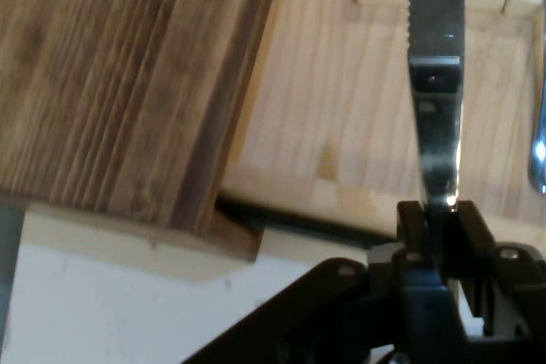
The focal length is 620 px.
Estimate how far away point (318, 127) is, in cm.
43.4
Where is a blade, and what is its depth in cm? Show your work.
Position in the image: (436, 8)
Edge pixels: (409, 47), (463, 47)
Apparent size = 463 − 409 = 54 px
Real size ≈ 1.2 cm
Distance = focal length × real size / apparent size = 620 × 1.2 / 54 = 13.8 cm
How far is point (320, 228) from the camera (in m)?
0.359
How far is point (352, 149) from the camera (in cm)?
42.7
